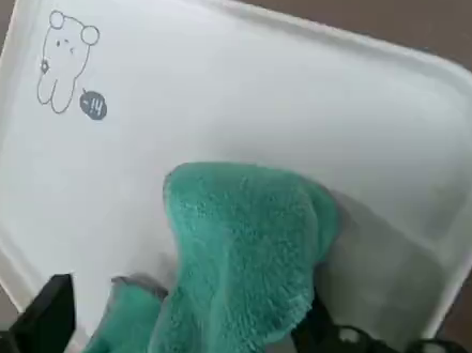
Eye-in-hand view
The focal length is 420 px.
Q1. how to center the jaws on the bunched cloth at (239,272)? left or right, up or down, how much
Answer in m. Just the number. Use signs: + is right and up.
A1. 0.02, 0.01

